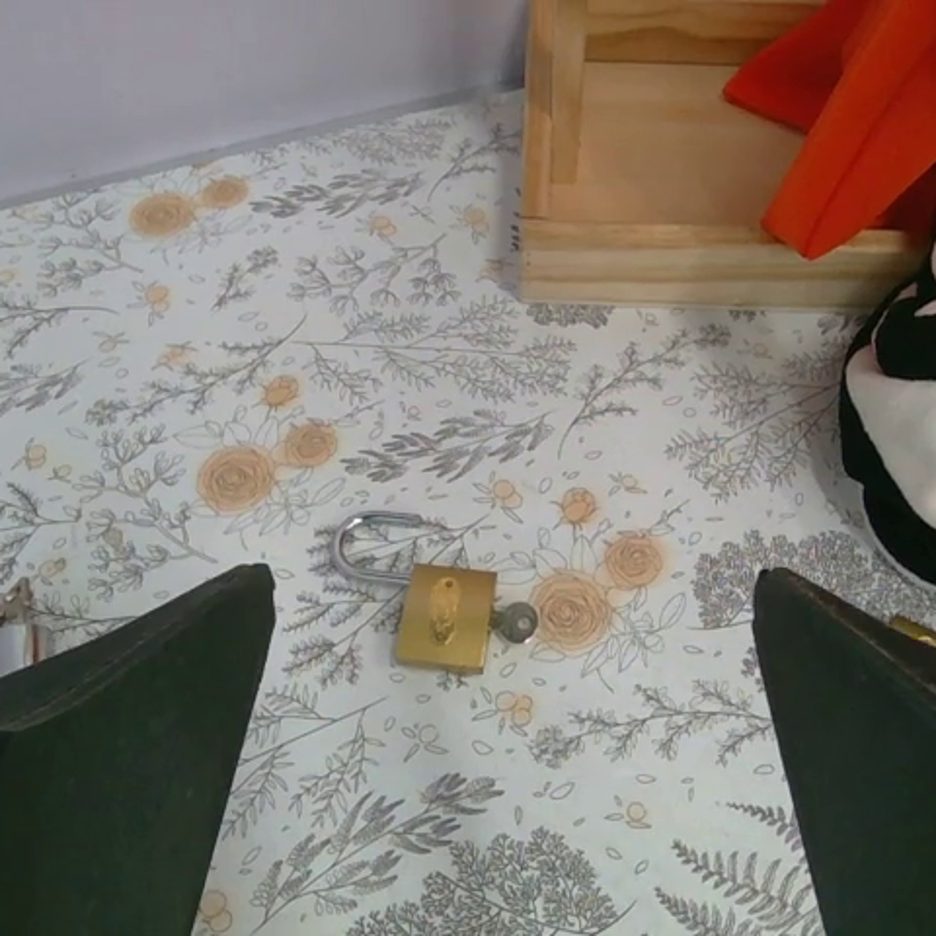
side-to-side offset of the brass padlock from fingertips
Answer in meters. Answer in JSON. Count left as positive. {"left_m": 0.033}
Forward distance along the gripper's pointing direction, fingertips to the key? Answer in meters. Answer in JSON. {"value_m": 0.114}
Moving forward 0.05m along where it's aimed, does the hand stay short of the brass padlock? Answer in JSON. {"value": true}
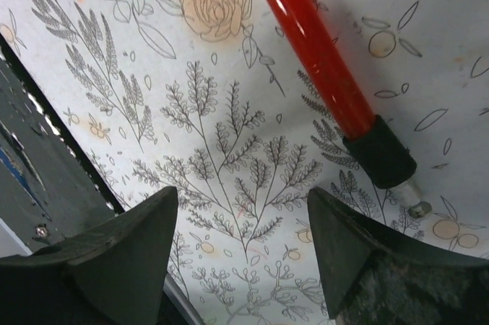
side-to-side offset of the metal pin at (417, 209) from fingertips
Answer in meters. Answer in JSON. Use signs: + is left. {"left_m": -0.079}
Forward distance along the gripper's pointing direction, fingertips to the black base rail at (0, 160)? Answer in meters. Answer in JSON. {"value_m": 0.050}
